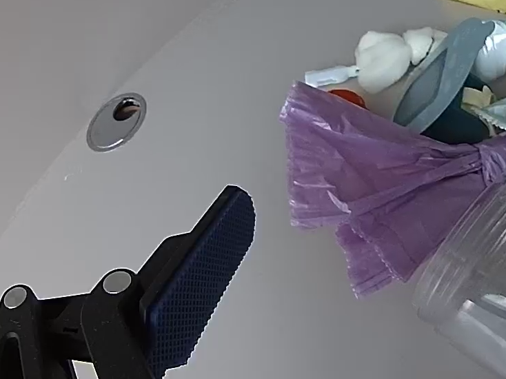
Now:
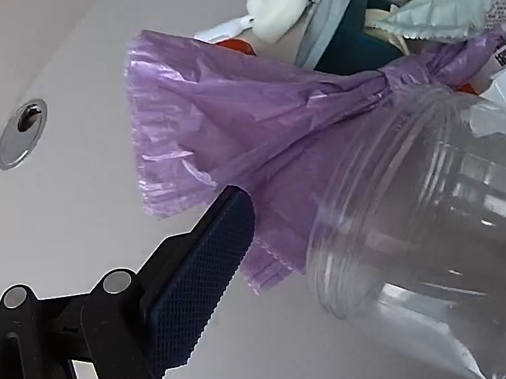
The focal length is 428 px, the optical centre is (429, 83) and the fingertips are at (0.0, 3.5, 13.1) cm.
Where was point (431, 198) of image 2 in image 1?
[504, 247]
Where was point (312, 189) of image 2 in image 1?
[421, 226]
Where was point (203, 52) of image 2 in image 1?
[346, 109]
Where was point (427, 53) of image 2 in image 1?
out of view
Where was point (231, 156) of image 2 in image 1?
[363, 193]
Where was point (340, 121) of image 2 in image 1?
[442, 180]
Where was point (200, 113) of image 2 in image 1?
[340, 157]
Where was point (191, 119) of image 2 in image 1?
[334, 160]
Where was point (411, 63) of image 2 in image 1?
[499, 144]
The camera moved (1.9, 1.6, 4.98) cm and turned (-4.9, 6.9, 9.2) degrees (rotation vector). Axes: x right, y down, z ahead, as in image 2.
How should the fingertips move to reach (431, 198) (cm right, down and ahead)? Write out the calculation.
Same point in image 1: (504, 247)
Lens distortion: too large to triangulate
Estimated depth: about 10.1 cm
Right of the camera = (x - centre x) * depth / focal length = (431 - 429) * 10.1 / 428 = 0.0 cm
Down from the camera = (y - centre y) * depth / focal length = (198 - 83) * 10.1 / 428 = 2.7 cm
Offset = (right, down, depth) - fingertips = (0.0, 2.7, 10.1) - (0.0, 3.5, 13.1) = (0.0, -0.8, -3.0) cm
Between the fingers? maybe
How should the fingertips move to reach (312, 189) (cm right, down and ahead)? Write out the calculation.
Same point in image 1: (421, 226)
Lens distortion: small
With the camera's turn undone = (421, 226) rotated by (4.9, -6.9, -9.2) degrees = (390, 191)
Disparity in x = 390 - 312 = 78 px
Pixels from centre = 390 - 429 = -39 px
Depth = (focal length * move right - pixels from centre * move ahead) / disparity = (428 * 1.9 - (-39) * 4.98) / 78 = (813.2 - (-194.22)) / 78 = 1007.42 / 78 = 12.9 cm
Right of the camera: about -3.7 cm
Down from the camera: about 3.4 cm
Offset = (right, down, depth) - fingertips = (-3.7, 3.4, 12.9) - (0.0, 3.5, 13.1) = (-3.7, -0.1, -0.2) cm
Between the fingers? maybe
